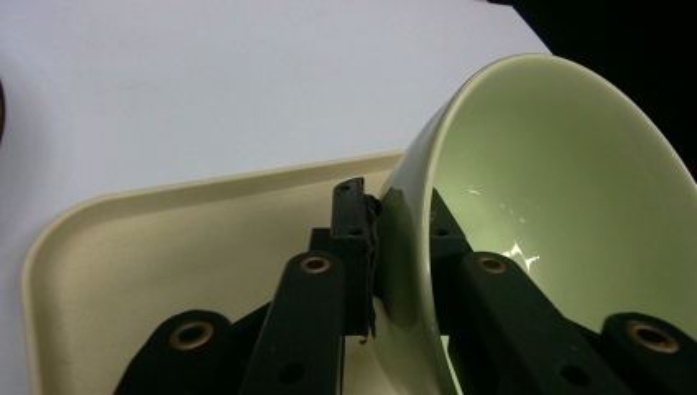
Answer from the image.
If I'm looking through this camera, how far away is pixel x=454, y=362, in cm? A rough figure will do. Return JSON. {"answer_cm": 7}
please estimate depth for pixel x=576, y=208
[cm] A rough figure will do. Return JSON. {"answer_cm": 17}
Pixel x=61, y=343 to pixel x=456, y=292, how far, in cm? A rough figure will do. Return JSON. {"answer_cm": 15}
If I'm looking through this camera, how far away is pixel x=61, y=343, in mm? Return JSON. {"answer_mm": 134}
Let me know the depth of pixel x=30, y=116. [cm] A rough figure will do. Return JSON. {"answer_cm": 17}
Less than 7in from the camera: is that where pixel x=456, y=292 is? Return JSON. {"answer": true}
